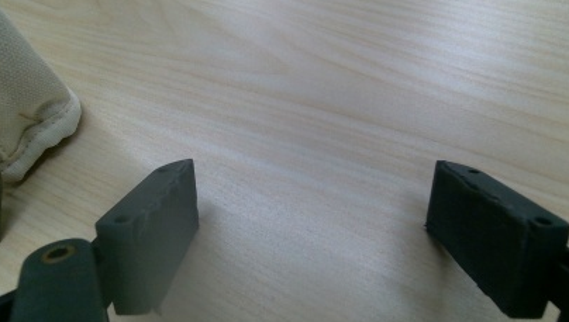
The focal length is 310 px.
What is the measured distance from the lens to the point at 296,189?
0.109 metres

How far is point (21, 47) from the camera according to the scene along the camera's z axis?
8.9 cm

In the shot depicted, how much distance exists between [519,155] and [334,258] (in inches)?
3.22

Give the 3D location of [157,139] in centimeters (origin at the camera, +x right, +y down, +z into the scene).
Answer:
(-5.0, -0.8, 11.9)

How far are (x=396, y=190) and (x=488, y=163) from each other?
0.124 ft

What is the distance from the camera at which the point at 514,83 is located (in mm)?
132

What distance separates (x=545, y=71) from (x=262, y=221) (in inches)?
5.57

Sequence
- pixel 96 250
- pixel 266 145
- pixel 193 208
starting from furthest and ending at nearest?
1. pixel 266 145
2. pixel 193 208
3. pixel 96 250

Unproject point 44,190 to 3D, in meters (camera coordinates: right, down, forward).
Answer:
(-0.086, 0.011, 0.109)

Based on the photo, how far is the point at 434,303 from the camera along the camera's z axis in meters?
0.091

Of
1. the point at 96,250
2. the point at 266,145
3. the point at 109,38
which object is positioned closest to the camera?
the point at 96,250

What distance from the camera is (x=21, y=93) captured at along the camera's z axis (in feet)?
0.310

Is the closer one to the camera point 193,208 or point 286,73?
point 193,208

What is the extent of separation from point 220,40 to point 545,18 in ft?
0.533

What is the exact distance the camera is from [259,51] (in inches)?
5.63

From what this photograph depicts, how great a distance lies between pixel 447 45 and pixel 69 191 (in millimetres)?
171

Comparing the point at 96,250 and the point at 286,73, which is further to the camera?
the point at 286,73

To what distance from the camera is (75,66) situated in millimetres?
139

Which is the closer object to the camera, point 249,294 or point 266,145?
point 249,294

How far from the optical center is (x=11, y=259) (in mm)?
98

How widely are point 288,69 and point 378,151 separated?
0.179 feet

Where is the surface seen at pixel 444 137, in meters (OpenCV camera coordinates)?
(0.063, -0.009, 0.119)

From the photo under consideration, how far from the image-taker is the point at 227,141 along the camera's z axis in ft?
0.390
